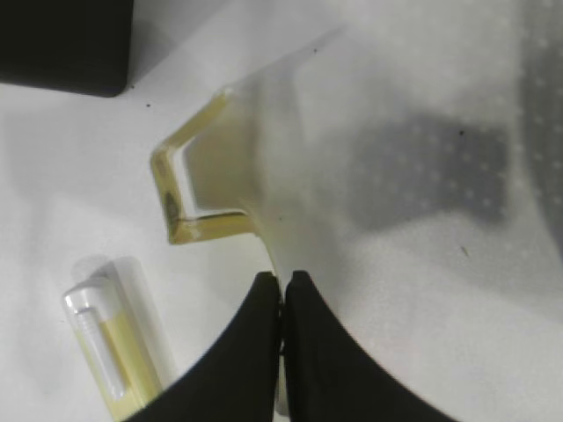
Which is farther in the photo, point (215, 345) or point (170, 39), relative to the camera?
point (170, 39)

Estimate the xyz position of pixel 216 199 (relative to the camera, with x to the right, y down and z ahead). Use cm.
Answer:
(-2.1, 0.1, 13.7)

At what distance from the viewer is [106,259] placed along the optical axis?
14.3 centimetres

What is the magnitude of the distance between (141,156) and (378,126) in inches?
2.92

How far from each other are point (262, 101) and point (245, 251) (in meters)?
0.05

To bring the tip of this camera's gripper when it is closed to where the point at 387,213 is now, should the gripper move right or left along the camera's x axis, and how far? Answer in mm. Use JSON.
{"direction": "right", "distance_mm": 33}

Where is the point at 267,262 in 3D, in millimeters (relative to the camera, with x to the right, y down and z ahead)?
(-5, 22, 139)

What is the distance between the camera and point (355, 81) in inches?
5.01

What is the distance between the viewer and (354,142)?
130mm

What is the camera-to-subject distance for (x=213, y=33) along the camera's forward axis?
0.13 meters

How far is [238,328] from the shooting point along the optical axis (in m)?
0.09

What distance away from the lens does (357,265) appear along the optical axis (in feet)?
0.45

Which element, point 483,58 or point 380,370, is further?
point 483,58

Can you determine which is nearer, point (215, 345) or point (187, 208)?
point (215, 345)

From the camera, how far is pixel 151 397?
142mm

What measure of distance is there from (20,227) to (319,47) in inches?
4.42

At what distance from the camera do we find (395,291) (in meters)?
0.14

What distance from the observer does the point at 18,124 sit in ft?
0.45

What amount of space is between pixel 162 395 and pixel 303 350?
0.086 feet

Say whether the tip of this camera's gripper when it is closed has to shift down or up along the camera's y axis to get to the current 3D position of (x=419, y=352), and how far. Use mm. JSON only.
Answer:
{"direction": "down", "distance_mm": 25}

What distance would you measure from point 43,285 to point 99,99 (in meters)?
0.07

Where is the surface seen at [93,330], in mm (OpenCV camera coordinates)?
(-58, 42, 134)

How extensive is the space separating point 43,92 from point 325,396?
12.4 cm

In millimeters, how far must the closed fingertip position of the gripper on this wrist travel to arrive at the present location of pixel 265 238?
21

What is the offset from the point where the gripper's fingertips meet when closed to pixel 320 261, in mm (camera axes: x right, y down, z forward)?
(13, -4, 16)
